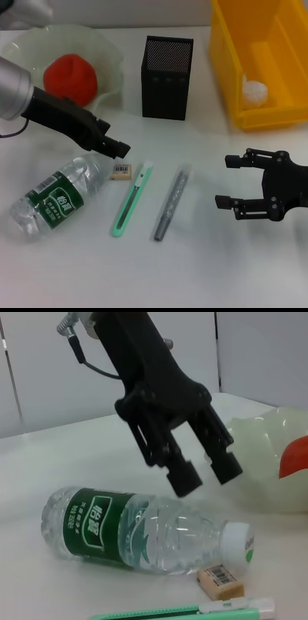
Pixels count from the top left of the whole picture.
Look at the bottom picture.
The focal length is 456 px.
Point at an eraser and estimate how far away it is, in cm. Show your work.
Location: (220, 580)
Opposite edges: (200, 587), (236, 579)
Span in pixels = √((236 − 200)² + (587 − 579)²) = 37 px
Real span ≈ 2.9 cm
Distance = focal length × real span / span in pixels = 456 × 2.9 / 37 = 35.7 cm
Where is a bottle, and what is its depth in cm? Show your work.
Location: (135, 529)
Opposite edges: (41, 521), (252, 545)
Span in pixels = √((252 − 41)² + (545 − 521)²) = 212 px
Real span ≈ 17.7 cm
Distance = focal length × real span / span in pixels = 456 × 17.7 / 212 = 38.1 cm
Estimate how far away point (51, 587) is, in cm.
37.5
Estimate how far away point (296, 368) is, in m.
0.725
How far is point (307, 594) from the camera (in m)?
0.328
